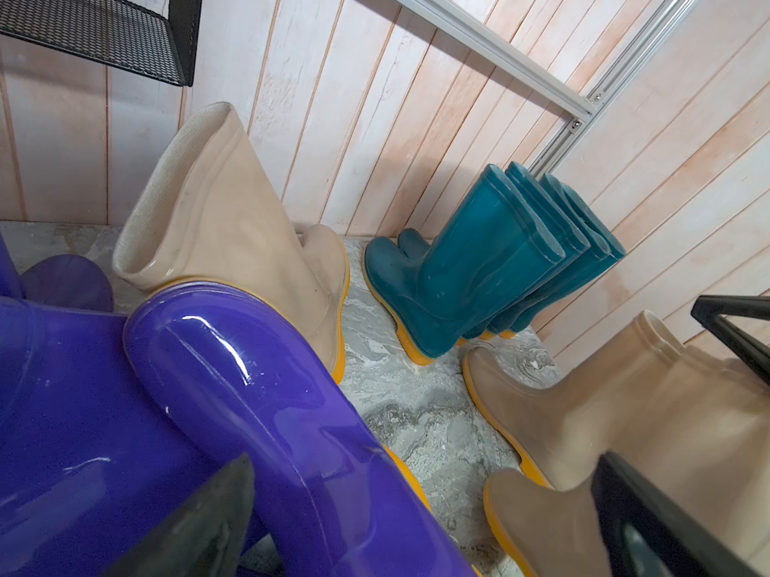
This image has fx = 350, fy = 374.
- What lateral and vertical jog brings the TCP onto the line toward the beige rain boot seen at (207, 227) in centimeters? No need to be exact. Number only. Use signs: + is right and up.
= (-14, +1)
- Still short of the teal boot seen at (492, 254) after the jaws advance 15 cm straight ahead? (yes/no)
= Yes
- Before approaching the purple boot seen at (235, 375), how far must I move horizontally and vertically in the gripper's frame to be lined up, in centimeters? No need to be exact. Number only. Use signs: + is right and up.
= (-11, -5)
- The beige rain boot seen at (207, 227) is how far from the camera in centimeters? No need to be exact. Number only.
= 23
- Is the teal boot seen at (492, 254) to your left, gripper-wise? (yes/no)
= No
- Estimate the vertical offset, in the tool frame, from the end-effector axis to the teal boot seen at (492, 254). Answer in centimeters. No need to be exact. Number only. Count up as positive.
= -10
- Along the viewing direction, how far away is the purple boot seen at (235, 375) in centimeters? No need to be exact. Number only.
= 20
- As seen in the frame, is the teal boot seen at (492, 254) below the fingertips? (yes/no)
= No
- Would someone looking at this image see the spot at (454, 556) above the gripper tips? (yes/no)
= No
